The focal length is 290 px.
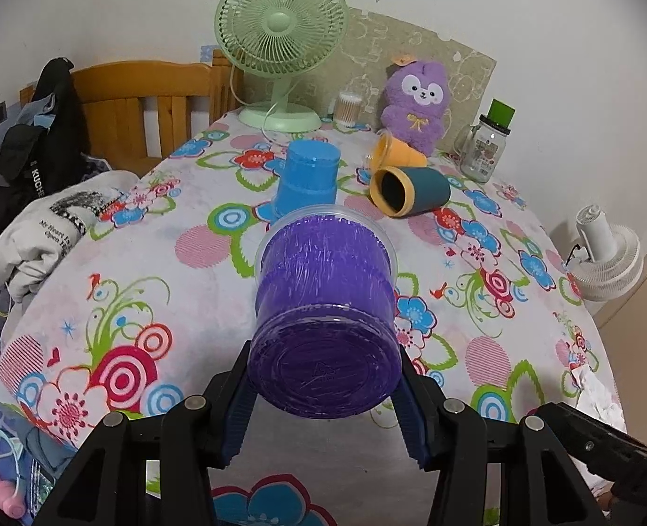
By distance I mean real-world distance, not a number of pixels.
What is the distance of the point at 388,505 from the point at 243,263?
0.748ft

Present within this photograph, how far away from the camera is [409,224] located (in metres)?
0.36

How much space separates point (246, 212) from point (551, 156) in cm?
81.0

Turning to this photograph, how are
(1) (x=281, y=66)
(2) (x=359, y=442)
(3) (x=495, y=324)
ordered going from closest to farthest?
1. (2) (x=359, y=442)
2. (3) (x=495, y=324)
3. (1) (x=281, y=66)

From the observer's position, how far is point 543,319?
11.07 inches

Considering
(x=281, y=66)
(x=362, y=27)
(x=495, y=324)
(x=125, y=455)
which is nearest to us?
(x=125, y=455)

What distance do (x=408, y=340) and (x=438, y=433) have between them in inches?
6.59

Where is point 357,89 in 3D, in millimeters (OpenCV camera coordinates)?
(79, -403, 579)

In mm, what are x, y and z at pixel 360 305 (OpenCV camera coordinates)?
(11, 13, 88)

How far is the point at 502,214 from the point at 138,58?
0.94 meters

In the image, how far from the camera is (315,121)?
1.822ft

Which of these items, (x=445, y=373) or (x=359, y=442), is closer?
(x=359, y=442)

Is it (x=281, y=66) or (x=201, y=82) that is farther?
(x=201, y=82)

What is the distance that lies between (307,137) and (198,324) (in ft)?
1.39

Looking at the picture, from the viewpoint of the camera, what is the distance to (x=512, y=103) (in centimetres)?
52.0

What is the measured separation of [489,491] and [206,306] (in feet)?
0.89

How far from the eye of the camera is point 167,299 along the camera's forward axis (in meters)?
0.21

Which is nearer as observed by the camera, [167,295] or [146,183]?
[167,295]

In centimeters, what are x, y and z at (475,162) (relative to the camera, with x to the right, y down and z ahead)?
(31.8, -21.3, 52.0)

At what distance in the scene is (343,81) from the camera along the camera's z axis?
0.57m

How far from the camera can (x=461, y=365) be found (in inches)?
8.62

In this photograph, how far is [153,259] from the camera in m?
0.23

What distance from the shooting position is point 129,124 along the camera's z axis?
0.62 meters
